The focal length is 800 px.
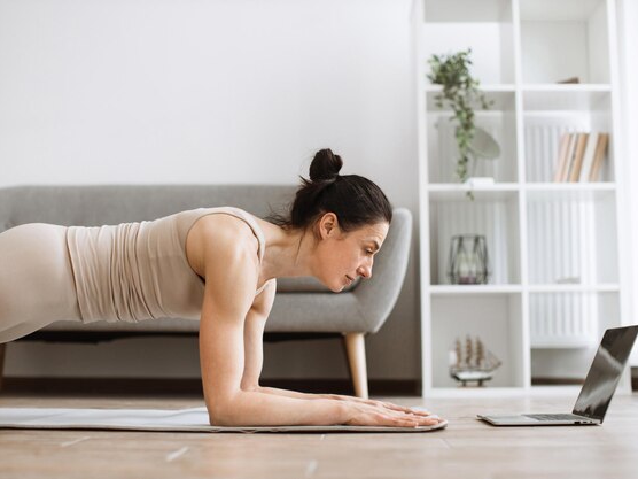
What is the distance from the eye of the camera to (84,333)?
10.5 ft

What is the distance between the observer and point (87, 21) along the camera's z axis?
4009 mm

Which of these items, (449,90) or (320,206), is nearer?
(320,206)

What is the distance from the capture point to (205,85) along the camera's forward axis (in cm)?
397

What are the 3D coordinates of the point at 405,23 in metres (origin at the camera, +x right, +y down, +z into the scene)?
(0.43, -1.06, 3.93)

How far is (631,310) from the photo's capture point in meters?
3.36

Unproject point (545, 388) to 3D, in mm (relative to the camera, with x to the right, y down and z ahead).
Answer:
(933, 614, 3292)

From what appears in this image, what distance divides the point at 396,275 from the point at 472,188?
59cm

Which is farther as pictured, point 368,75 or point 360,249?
point 368,75

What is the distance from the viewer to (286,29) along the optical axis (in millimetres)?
3971

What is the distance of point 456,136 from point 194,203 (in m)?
1.18

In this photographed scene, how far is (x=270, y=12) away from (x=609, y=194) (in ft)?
6.06

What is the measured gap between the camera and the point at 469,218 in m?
3.68

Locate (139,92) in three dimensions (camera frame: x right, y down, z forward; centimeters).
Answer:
(-89, -73, 397)

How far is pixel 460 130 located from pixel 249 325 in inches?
75.3

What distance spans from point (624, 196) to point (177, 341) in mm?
2092

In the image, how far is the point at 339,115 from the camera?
3.90 m

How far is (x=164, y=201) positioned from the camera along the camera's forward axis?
140 inches

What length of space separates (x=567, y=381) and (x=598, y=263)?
554 millimetres

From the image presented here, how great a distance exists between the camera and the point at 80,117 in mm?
3965
